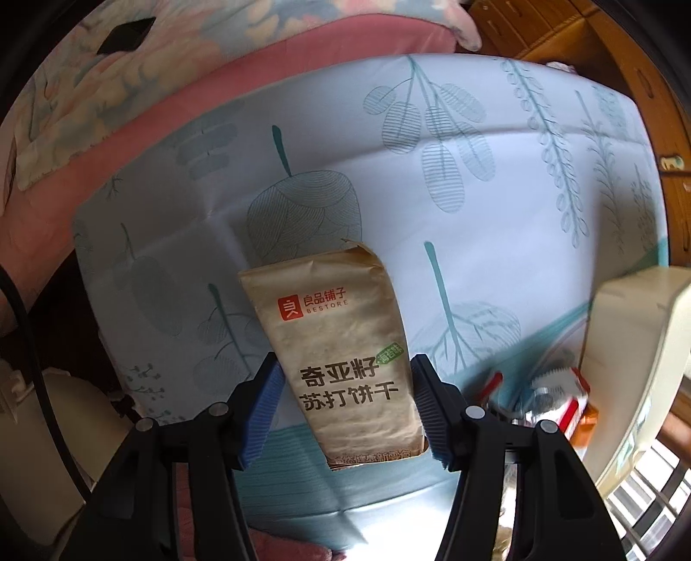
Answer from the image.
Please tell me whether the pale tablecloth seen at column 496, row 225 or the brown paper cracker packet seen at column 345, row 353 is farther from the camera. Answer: pale tablecloth
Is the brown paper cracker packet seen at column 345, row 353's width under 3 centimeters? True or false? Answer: false
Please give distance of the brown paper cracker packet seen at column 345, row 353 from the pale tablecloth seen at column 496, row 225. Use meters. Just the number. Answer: 0.11
